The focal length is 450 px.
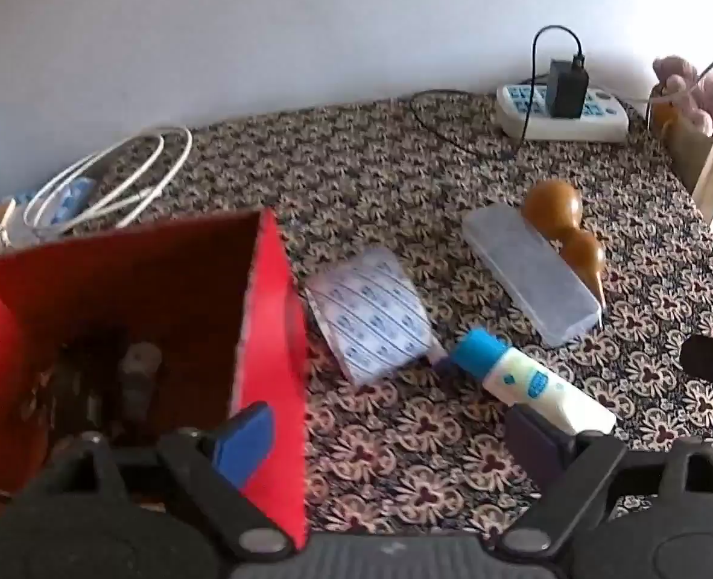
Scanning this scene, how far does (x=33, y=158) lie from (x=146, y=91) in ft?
0.91

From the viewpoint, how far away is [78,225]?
1.600 feet

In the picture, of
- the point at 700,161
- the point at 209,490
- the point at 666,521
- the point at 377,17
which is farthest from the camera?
the point at 377,17

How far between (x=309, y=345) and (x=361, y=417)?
0.07 meters

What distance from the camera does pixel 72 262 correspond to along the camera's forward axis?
0.29 m

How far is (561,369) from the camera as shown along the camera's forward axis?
30.2 centimetres

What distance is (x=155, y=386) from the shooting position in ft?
1.08

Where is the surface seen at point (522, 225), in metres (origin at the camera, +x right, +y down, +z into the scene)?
(0.142, -0.056, 0.365)

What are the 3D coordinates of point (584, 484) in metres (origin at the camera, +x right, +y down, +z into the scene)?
(0.042, 0.036, 0.070)

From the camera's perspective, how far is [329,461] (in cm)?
28.4

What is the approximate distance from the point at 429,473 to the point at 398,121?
1.421 ft

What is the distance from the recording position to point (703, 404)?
259 mm

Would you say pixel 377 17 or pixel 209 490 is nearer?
pixel 209 490

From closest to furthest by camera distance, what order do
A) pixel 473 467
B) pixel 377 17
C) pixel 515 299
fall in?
1. pixel 473 467
2. pixel 515 299
3. pixel 377 17

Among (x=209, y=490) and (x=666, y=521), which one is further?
(x=209, y=490)

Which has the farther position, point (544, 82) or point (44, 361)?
point (544, 82)

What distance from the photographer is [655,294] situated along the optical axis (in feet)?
1.08

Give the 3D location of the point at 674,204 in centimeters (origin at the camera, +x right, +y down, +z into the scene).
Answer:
(34.7, -9.8, 39.8)

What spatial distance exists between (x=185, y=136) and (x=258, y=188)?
207 millimetres

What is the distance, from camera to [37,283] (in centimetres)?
30.6

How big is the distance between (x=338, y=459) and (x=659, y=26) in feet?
2.29

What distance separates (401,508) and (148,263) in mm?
235

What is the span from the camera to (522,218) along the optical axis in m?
0.37
